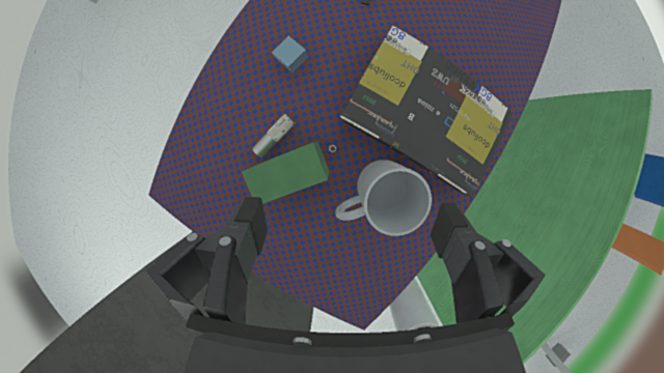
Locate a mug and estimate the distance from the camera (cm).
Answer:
[389,198], 35.8 cm

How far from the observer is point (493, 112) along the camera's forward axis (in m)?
0.281

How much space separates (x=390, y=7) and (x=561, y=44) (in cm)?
174.0

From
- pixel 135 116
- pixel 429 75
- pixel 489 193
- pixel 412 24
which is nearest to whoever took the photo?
pixel 429 75

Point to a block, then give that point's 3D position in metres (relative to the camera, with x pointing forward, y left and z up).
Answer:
[287,173], at (0.287, 0.053, 0.016)

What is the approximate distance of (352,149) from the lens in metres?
0.349

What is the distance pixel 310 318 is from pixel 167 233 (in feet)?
3.466

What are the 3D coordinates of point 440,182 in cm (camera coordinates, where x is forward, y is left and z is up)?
(35.5, -17.1, 0.6)

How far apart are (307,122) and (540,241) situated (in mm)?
659

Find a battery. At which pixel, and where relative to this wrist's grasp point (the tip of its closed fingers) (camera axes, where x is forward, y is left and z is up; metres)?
[273, 136], offset (0.211, 0.092, 0.086)

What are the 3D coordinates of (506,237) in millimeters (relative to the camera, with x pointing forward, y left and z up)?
(601, -544, -160)

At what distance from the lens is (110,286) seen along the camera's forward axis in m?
1.362

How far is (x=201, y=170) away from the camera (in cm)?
36.0

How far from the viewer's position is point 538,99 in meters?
0.702

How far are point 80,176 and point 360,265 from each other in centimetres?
220.2

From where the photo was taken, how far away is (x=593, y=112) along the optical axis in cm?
40.1

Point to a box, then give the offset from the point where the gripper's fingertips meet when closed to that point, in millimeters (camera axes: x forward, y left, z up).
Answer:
[429, 112], offset (170, -116, 112)

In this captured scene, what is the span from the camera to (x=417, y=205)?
295mm

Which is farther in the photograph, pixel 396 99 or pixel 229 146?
pixel 229 146

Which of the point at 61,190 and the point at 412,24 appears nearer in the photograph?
the point at 412,24

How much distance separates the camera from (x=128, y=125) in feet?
3.561
